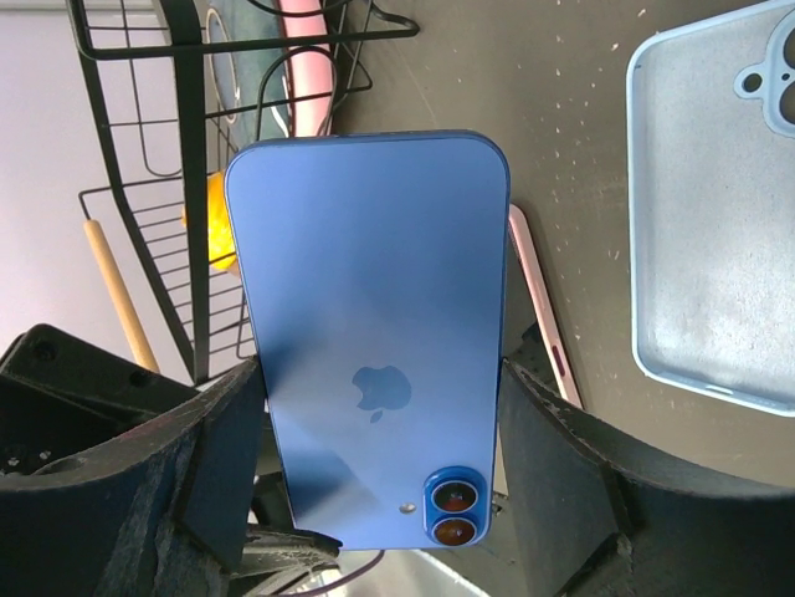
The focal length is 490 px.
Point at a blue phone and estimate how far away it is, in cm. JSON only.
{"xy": [370, 236], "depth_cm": 12.4}
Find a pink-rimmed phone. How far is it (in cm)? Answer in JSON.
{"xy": [537, 297], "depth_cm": 28.0}
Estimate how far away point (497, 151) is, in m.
0.117
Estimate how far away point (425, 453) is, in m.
0.156
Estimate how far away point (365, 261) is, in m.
0.127
